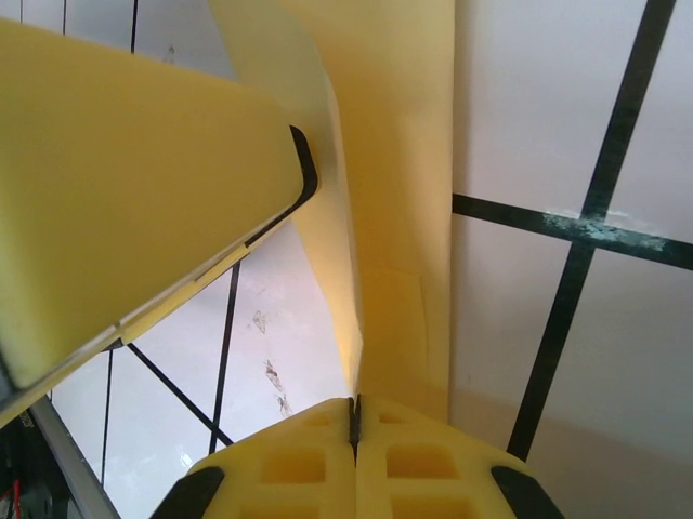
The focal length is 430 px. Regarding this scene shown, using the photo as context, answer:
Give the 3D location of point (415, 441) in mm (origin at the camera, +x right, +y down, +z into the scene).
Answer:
(11, 29, 70)

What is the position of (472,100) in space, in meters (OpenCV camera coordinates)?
(0.026, -0.034, 0.087)

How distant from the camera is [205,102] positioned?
2.01 inches

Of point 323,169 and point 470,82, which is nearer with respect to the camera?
point 470,82

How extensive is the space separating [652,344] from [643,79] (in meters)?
0.043

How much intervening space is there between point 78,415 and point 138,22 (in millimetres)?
232

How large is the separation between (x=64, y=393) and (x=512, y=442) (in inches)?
11.96

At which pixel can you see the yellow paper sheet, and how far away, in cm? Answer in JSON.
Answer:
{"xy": [390, 161], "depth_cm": 9.7}

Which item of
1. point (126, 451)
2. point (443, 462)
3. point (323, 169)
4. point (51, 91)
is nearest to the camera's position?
point (51, 91)

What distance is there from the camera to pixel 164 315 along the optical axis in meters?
0.104

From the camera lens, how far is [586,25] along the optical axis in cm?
7.3

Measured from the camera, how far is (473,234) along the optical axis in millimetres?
88

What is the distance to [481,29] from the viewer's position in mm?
85

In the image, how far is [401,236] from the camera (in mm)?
97

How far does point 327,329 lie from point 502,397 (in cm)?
4.9

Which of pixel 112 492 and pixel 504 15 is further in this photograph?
pixel 112 492

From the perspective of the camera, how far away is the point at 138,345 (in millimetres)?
202

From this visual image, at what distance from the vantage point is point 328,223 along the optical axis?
11.1cm
